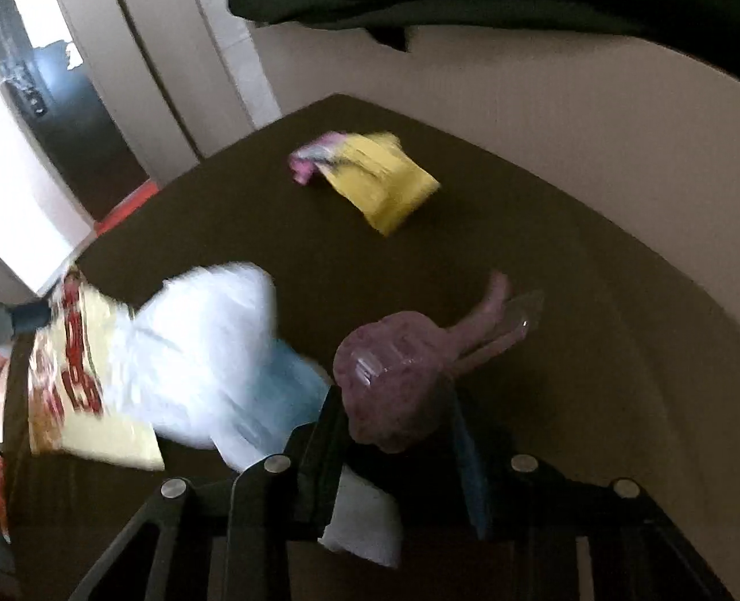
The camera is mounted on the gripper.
The picture puts the point at column 566, row 28 at a depth of 11.4cm.
The picture puts the point at column 328, row 297 at a depth of 18.6cm.
The picture puts the point at column 479, row 34 at a depth of 16.9cm.
The picture puts the point at column 363, row 242 at a depth of 20.5cm.
The picture puts the point at column 481, row 368 at a depth of 14.4cm.
The picture puts the point at column 408, row 266 at a depth of 18.6cm.
The straight-line distance between the point at column 248, row 294 and the point at column 479, row 34 is 20.3cm.
The estimated depth of the point at column 248, row 294 from the camera is 13.0cm.
